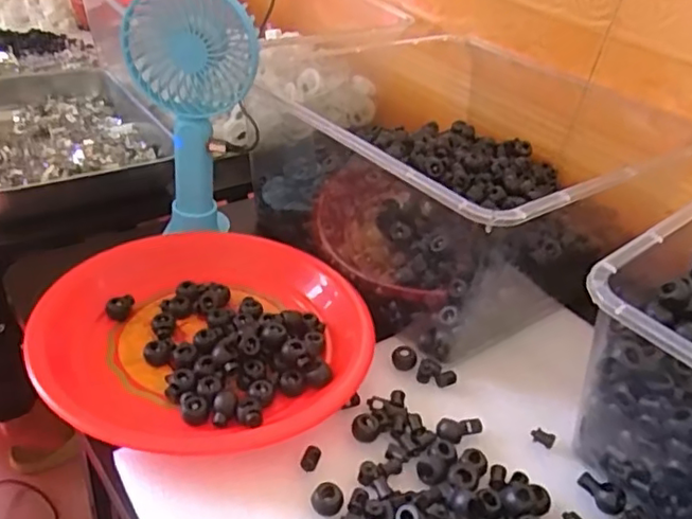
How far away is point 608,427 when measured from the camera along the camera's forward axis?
1.234 feet

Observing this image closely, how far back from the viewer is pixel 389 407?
1.358 ft

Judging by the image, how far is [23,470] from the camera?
3.744 ft

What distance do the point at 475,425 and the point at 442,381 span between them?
0.138ft

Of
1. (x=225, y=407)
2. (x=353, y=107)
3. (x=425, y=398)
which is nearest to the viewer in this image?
(x=225, y=407)

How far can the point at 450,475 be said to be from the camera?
0.370 meters

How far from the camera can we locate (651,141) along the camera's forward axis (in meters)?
0.572

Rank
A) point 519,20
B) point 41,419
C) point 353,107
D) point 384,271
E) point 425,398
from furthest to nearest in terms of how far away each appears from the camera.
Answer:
point 41,419 → point 353,107 → point 519,20 → point 384,271 → point 425,398

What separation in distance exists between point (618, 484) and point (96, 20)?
3.030 feet

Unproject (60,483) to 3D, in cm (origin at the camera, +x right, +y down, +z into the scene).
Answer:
(-52.4, 41.2, 112.9)

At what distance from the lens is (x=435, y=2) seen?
27.42 inches

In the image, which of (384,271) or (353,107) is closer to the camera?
(384,271)

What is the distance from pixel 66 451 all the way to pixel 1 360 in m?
0.380

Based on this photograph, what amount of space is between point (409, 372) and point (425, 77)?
394 millimetres

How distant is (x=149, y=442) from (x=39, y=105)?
20.24 inches

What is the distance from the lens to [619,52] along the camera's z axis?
568 millimetres

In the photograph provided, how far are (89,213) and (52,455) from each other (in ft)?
2.535

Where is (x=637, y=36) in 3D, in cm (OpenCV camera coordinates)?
(24.8, -19.0, 55.4)

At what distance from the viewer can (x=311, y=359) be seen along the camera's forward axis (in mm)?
418

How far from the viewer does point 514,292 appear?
1.520 ft

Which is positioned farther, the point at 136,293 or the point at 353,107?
the point at 353,107

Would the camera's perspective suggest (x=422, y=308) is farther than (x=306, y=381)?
Yes

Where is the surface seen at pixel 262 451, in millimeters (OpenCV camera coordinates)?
(-51, 117, 380)
